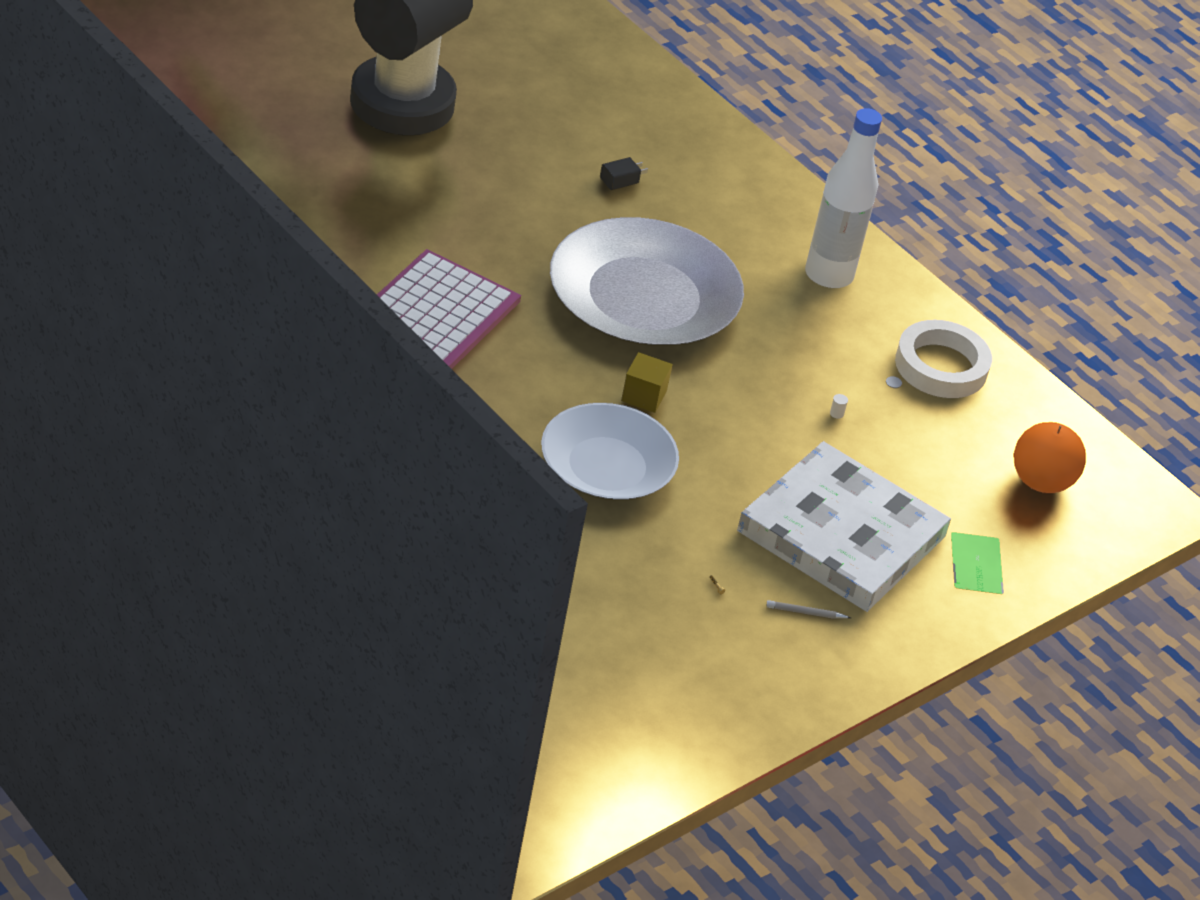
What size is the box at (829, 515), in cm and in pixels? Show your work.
Physical span ≈ 17.5 cm
Edge pixels: (776, 482), (912, 567)
Span in pixels = √((912 − 776)² + (567 − 482)²) = 160 px
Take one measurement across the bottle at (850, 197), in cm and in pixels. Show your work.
Physical span ≈ 5.8 cm
Edge pixels: (824, 191), (873, 204)
Span in pixels = √((873 − 824)² + (204 − 191)²) = 51 px
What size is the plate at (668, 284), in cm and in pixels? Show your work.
Physical span ≈ 22.6 cm
Edge pixels: (551, 261), (742, 299)
Span in pixels = √((742 − 551)² + (299 − 261)²) = 195 px
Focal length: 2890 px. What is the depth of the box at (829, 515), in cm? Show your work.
Distance = focal length × physical span ÷ span in pixels = 2890 × 17.5 ÷ 160 = 316.1 cm
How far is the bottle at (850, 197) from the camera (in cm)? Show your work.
Distance = focal length × physical span ÷ span in pixels = 2890 × 5.8 ÷ 51 = 328.7 cm
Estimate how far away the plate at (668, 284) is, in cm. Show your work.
Distance = focal length × physical span ÷ span in pixels = 2890 × 22.6 ÷ 195 = 334.9 cm
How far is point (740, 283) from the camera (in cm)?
336.3
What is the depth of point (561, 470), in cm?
310.3
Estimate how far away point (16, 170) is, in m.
2.894
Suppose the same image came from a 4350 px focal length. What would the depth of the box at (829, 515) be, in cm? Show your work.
Distance = focal length × physical span ÷ span in pixels = 4350 × 17.5 ÷ 160 = 475.8 cm
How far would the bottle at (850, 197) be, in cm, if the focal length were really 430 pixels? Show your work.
Distance = focal length × physical span ÷ span in pixels = 430 × 5.8 ÷ 51 = 48.9 cm
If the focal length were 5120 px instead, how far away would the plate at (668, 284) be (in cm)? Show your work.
Distance = focal length × physical span ÷ span in pixels = 5120 × 22.6 ÷ 195 = 593.4 cm
